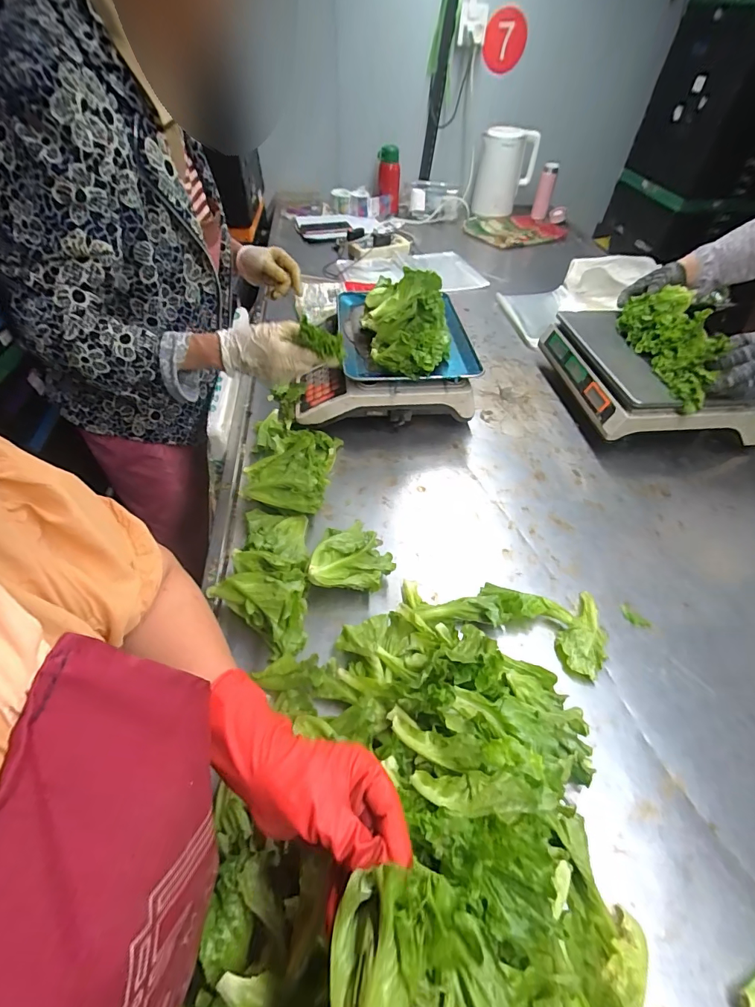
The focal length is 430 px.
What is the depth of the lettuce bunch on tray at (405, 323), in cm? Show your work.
Opposite edges: (405, 267), (405, 377)
Real size ≈ 18.9 cm
Apparent size = 377 − 267 = 110 px
Depth = focal length × real size / apparent size = 430 × 18.9 / 110 = 73.9 cm
